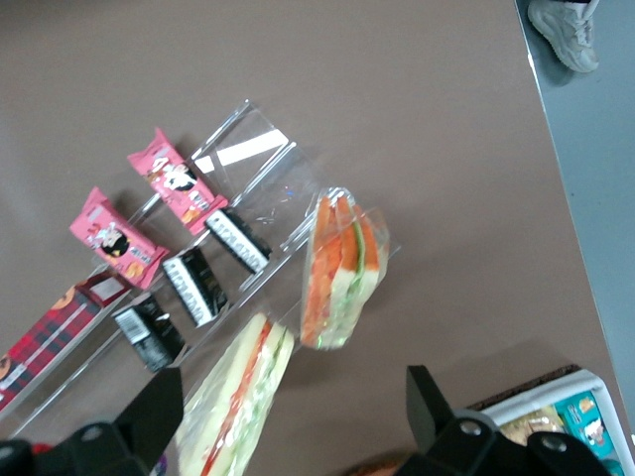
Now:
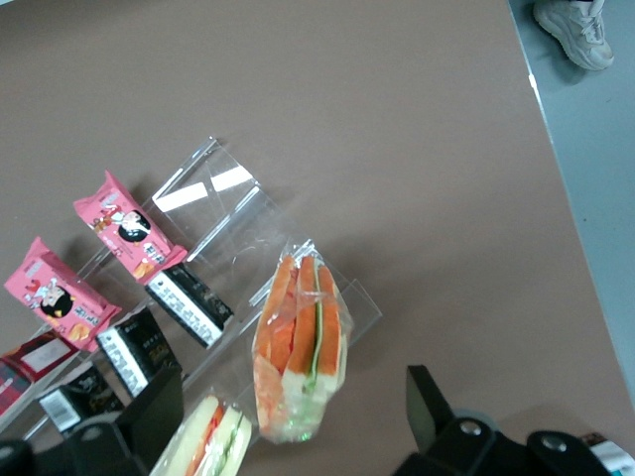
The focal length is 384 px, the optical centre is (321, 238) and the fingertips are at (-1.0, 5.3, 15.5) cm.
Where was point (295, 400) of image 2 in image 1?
[340, 301]
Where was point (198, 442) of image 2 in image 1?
[253, 347]
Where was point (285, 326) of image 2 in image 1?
[334, 239]
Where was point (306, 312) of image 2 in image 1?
[348, 232]
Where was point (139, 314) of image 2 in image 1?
[193, 250]
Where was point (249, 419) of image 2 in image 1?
[292, 333]
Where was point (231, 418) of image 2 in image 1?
[277, 332]
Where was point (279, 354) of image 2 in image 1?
[333, 259]
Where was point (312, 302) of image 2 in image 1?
[352, 224]
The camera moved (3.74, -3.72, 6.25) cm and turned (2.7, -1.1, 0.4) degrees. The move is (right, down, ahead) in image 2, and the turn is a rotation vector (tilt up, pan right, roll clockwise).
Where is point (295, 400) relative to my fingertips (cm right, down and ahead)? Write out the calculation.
Match in image 1: (340, 301)
Lens distortion: small
Corrected for the turn = (340, 301) rotated by (-2.7, 1.1, -0.4) degrees = (348, 320)
Parallax in y = 320 - 400 = -80 px
Pixels from centre = 320 - 238 = 82 px
Depth = (focal length * move down - pixels from centre * move ahead) / parallax = (384 * (-3.72) - 82 * 6.25) / (-80) = (-1428.48 - 512.5) / (-80) = -1940.98 / (-80) = 24.3 cm
Right of the camera = (x - centre x) * depth / focal length = (295 - 321) * 24.3 / 384 = -1.6 cm
Down from the camera = (y - centre y) * depth / focal length = (400 - 238) * 24.3 / 384 = 10.3 cm
Offset = (right, down, depth) - fingertips = (-1.6, 10.3, 24.3) - (-1.0, 5.3, 15.5) = (-0.6, 5.0, 8.8) cm
Between the fingers? no
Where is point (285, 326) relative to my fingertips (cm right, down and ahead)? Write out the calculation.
Match in image 1: (334, 239)
Lens distortion: small
Corrected for the turn = (334, 239) rotated by (-2.7, 1.1, -0.4) degrees = (341, 257)
Parallax in y = 257 - 326 = -69 px
Pixels from centre = 257 - 238 = 19 px
Depth = (focal length * move down - pixels from centre * move ahead) / parallax = (384 * (-3.72) - 19 * 6.25) / (-69) = (-1428.48 - 118.75) / (-69) = -1547.23 / (-69) = 22.4 cm
Right of the camera = (x - centre x) * depth / focal length = (285 - 321) * 22.4 / 384 = -2.1 cm
Down from the camera = (y - centre y) * depth / focal length = (326 - 238) * 22.4 / 384 = 5.1 cm
Offset = (right, down, depth) - fingertips = (-2.1, 5.1, 22.4) - (-1.0, 5.3, 15.5) = (-1.1, -0.2, 6.9) cm
Between the fingers? no
